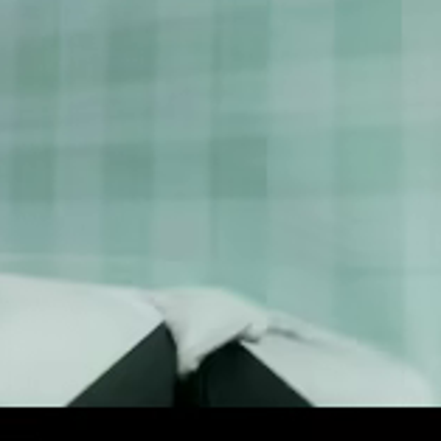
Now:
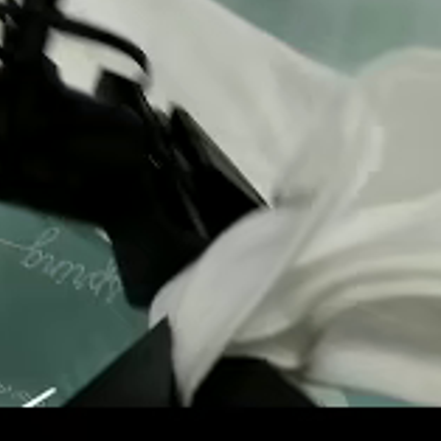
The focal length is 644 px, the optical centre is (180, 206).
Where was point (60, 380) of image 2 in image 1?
out of view
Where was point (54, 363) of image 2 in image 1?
out of view
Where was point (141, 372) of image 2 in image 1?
on the gripper
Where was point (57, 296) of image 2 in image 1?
out of view
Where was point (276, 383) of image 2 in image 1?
on the gripper
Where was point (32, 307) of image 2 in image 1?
out of view
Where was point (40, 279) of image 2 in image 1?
out of view
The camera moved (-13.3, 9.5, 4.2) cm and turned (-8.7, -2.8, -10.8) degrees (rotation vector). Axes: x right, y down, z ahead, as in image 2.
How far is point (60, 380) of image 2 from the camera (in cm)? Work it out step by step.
Match in image 1: out of view, so can't triangulate
Depth ≈ 51.5 cm
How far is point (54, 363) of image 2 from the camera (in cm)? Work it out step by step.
Match in image 1: out of view, so can't triangulate
Depth ≈ 51.7 cm
